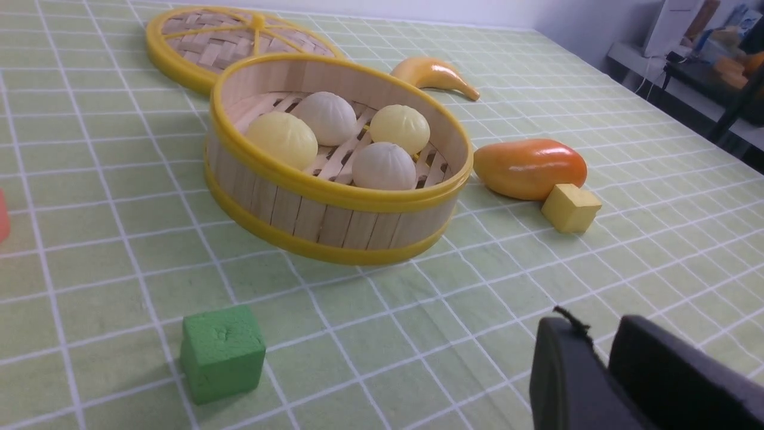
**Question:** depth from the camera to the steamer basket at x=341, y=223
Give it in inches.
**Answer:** 14.8 in

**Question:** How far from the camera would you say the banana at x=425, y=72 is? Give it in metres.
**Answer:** 0.672 m

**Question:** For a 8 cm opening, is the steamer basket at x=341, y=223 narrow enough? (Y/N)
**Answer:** N

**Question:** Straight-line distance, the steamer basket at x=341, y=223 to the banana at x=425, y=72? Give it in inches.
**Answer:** 14.2 in

